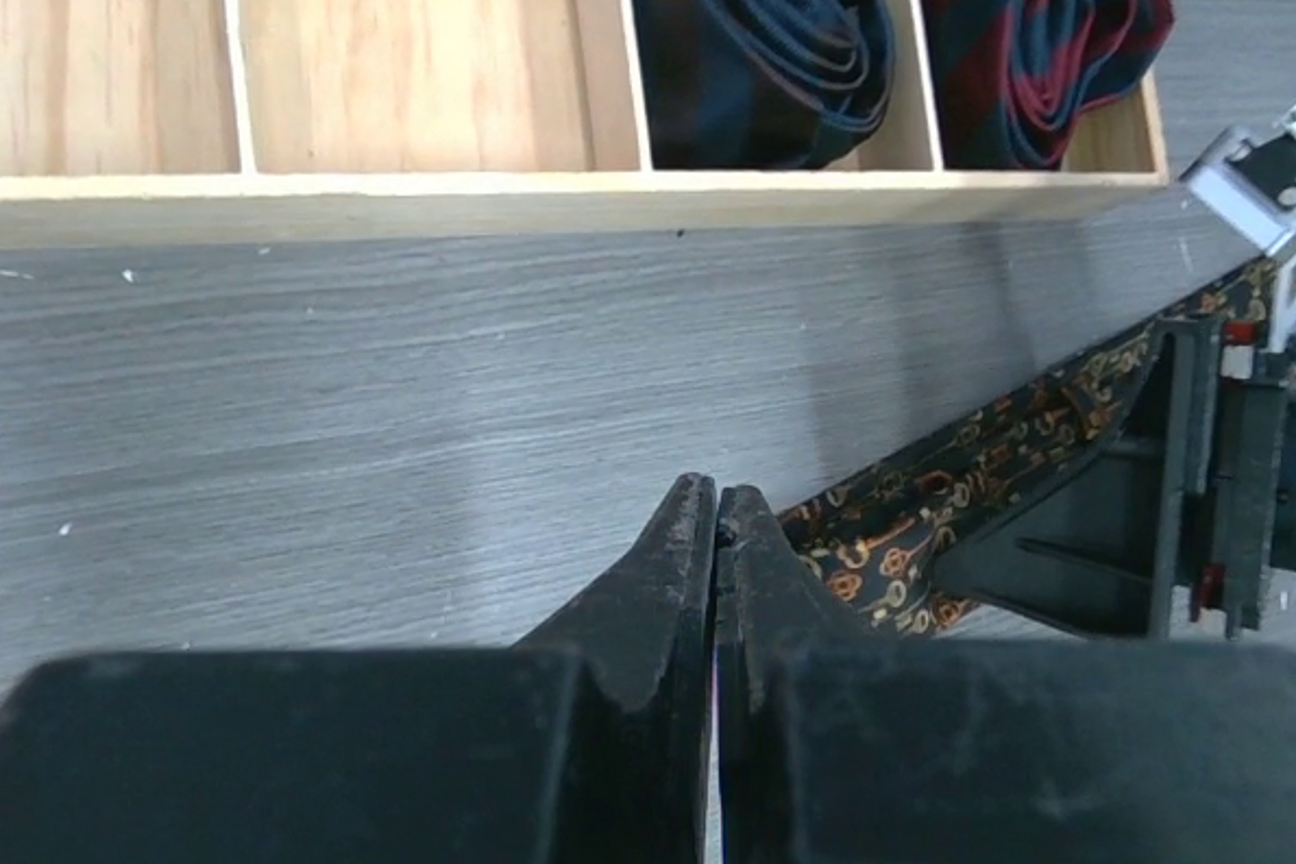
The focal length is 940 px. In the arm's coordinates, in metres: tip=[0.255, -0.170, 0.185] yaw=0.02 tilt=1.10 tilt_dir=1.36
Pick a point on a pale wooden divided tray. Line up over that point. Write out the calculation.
Pale wooden divided tray: at (147, 48)
Where the gripper would land: (501, 525)
Error right in the image ~ -0.110 m
Error up in the image ~ 0.135 m
Image right, in the arm's axes = (cos(yaw), sin(yaw)) = (cos(0.02), sin(0.02)) = (1.000, 0.020)
Image up, in the arm's axes = (-sin(yaw), cos(yaw)) = (-0.020, 1.000)
Move = error right * image right + error up * image up = -0.110 * (1.000, 0.020) + 0.135 * (-0.020, 1.000) = (-0.113, 0.133) m
Target = tip + move = (0.255, -0.170) + (-0.113, 0.133) = (0.142, -0.037) m
Distance to move = sqrt((-0.113)**2 + 0.133**2) = 0.175 m
Already lined up (within 0.02 m)? 0.175 >= 0.02, so no
